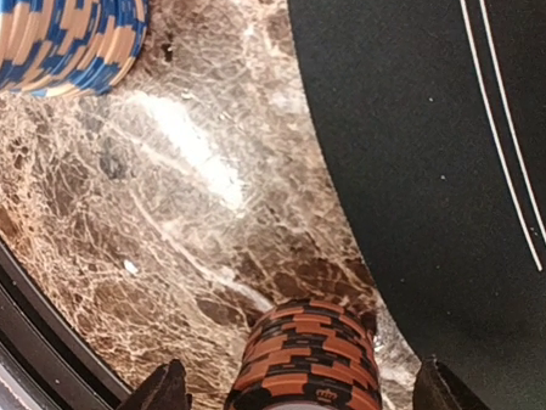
Judging by eye, the surface at (422, 291) is eleven centimetres from the camera.
In this image, the depth of the surface at (300, 349) is roughly ten centimetres.
The real-world distance between the surface at (300, 349) and the surface at (422, 291) is approximately four centimetres.
Along the camera's viewing axis, the surface at (286, 158) is eleven centimetres out.
The surface at (148, 195) appears at a camera distance of twelve centimetres.
The camera sees the surface at (319, 259) at a depth of twelve centimetres.
